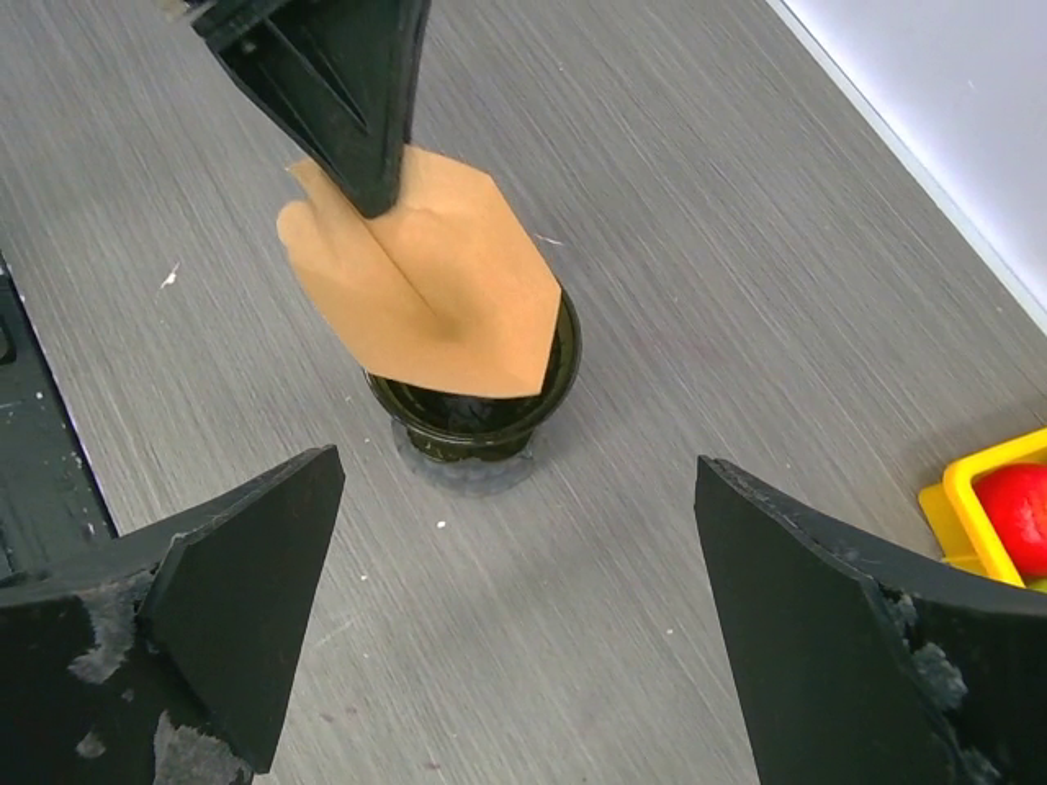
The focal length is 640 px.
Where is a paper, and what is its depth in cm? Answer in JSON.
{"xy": [437, 293], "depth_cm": 25.4}
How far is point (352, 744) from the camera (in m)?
0.399
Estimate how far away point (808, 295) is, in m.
0.525
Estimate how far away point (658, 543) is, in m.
0.454
